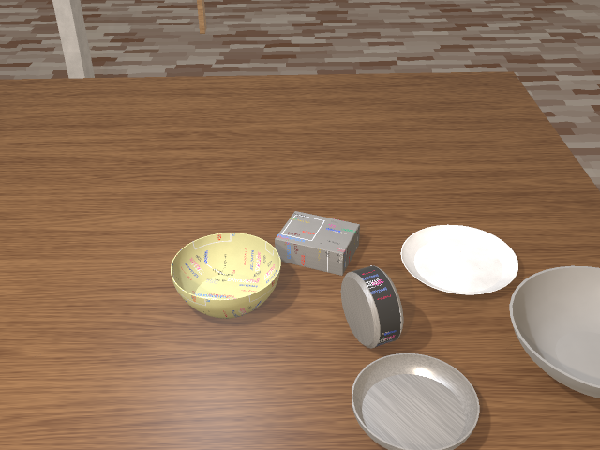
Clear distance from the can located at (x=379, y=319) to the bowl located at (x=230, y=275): 7.4 cm
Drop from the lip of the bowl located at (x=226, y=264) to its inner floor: 4.6 cm
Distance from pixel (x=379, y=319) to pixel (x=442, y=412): 11.0 cm
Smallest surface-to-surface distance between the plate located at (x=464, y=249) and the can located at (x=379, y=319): 7.6 cm
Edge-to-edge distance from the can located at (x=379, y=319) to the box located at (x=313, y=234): 6.6 cm
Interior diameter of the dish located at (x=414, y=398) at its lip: 11.9 cm
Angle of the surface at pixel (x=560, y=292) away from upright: 39 degrees
